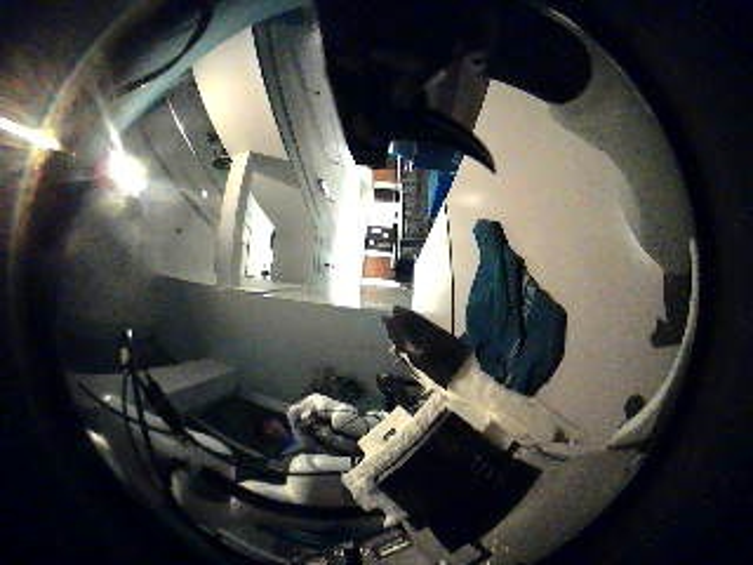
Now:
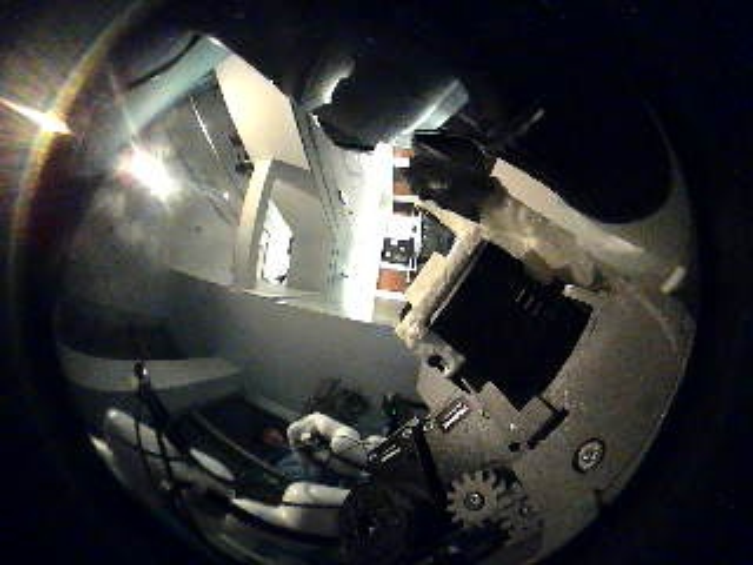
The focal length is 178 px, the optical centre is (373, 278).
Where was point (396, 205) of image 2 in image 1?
[377, 192]
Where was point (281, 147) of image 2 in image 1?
[259, 139]
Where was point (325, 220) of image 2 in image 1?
[306, 210]
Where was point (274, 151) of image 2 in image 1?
[251, 144]
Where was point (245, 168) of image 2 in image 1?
[223, 163]
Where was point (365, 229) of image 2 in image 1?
[348, 218]
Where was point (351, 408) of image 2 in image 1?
[348, 393]
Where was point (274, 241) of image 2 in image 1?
[255, 237]
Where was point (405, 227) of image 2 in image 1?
[388, 213]
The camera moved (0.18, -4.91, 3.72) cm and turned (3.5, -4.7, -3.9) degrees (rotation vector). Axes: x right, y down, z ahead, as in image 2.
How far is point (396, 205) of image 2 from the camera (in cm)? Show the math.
Match in image 1: (377, 192)
Lens distortion: small
Corrected for the turn = (377, 192) rotated by (-3.5, 4.7, 3.9) degrees = (397, 205)
Shift in x = 397 − 396 = 1 px, too small to triangulate
Depth by eye ≈ 572.4 cm
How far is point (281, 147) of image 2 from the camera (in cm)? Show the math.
Match in image 1: (259, 139)
Lens distortion: too large to triangulate
Depth by eye ≈ 245.1 cm
